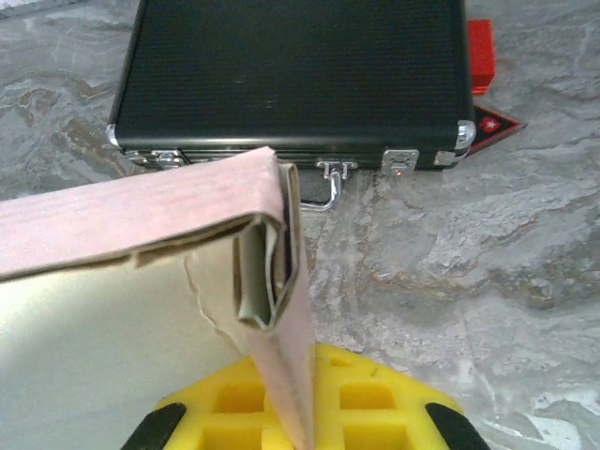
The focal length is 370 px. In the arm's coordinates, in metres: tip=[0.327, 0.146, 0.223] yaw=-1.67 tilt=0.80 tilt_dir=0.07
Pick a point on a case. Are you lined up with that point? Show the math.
Case: pixel (291, 75)
Going straight down, the gripper lands at: (351, 358)
Gap right in the picture: about -0.032 m
Gap up in the picture: about 0.216 m
Picture right, in the arm's axes = (cos(yaw), sin(yaw)) = (cos(-1.67), sin(-1.67)) = (-0.099, -0.995)
Picture up, in the arm's axes = (-sin(yaw), cos(yaw)) = (0.995, -0.099)
Move = gap right * picture right + gap up * picture up = -0.032 * (-0.099, -0.995) + 0.216 * (0.995, -0.099) = (0.218, 0.010) m
Target = tip + move = (0.327, 0.146) + (0.218, 0.010) = (0.545, 0.156) m
Length of the move = sqrt(0.218^2 + 0.010^2) = 0.218 m
Lined up (within 0.02 m)? 0.218 >= 0.02, so no
